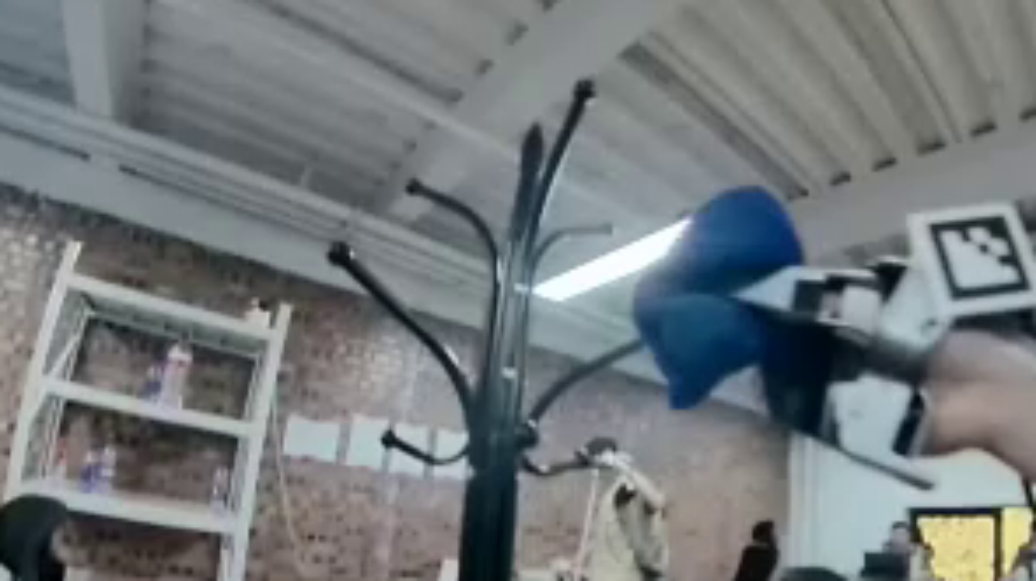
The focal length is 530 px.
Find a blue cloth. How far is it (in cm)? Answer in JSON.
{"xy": [694, 327], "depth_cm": 29.6}
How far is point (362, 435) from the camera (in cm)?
278.6
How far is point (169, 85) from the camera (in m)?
2.04
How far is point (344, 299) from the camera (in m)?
2.87
